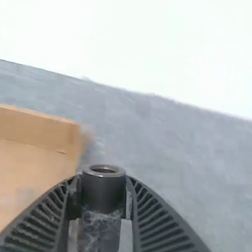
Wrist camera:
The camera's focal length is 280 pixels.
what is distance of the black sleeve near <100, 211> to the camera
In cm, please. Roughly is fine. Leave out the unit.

11

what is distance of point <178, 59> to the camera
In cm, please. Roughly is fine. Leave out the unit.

40

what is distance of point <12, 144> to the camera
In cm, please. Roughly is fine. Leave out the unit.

28

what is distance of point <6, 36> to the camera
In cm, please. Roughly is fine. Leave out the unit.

38

